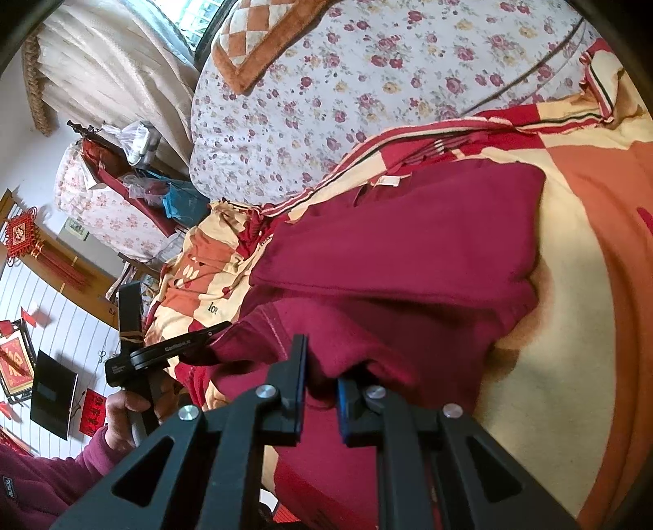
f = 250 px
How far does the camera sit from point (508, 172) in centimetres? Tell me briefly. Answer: Looking through the camera, point (508, 172) is about 14.2 centimetres away.
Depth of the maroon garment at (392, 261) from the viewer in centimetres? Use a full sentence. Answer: The distance from the camera to the maroon garment at (392, 261) comes out to 19.8 centimetres.
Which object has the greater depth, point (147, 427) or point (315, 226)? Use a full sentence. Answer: Of the two, point (147, 427) and point (315, 226), the farther is point (315, 226).
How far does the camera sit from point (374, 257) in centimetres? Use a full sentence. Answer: The distance from the camera to point (374, 257) comes out to 21.8 centimetres.
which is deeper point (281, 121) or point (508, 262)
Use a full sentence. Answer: Between point (281, 121) and point (508, 262), the object deeper in the scene is point (281, 121).
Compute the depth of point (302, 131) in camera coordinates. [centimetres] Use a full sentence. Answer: From the viewpoint of this photo, point (302, 131) is 45.7 centimetres away.
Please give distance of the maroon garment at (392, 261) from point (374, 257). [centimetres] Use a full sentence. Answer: The Euclidean distance from the maroon garment at (392, 261) to point (374, 257) measures 2.3 centimetres.
